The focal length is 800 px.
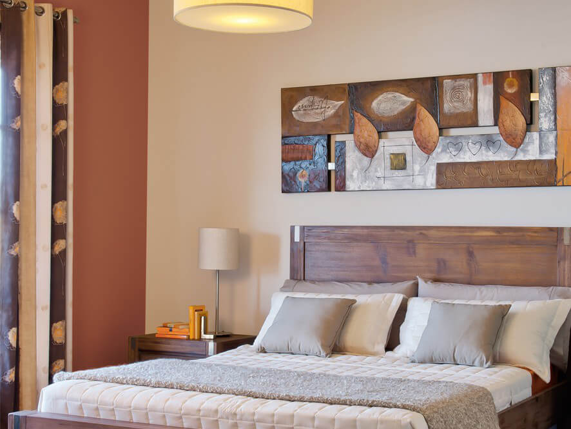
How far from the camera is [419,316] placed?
4.21 metres

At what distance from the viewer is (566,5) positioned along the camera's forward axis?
4395mm

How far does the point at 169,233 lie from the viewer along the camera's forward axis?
18.1 feet

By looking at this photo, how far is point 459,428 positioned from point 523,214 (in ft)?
6.22

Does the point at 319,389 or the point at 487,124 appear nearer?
the point at 319,389

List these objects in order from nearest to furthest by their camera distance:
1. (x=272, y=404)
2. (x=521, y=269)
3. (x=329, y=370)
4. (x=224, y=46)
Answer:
(x=272, y=404), (x=329, y=370), (x=521, y=269), (x=224, y=46)

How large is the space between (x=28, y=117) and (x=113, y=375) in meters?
1.69

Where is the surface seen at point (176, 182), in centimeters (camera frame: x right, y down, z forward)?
(-76, -22, 550)

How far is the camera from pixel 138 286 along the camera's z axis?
18.0 feet

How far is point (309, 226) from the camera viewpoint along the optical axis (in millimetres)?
5012

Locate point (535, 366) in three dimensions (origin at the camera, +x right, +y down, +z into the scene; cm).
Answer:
(120, 73, 382)

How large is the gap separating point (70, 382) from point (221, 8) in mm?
1647

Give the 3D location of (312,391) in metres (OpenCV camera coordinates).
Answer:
(0.11, 0.68, 3.06)

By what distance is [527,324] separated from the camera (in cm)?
393

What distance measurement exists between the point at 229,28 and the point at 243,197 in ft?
7.19

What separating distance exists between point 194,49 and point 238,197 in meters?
1.08

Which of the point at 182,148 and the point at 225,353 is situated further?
the point at 182,148

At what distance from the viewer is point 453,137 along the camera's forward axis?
463cm

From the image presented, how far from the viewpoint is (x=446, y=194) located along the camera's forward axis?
4676mm

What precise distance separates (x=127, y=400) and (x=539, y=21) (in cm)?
303

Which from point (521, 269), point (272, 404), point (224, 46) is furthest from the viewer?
point (224, 46)

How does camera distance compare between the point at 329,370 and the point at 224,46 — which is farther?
the point at 224,46

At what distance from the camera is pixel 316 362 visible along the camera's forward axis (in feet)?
12.9
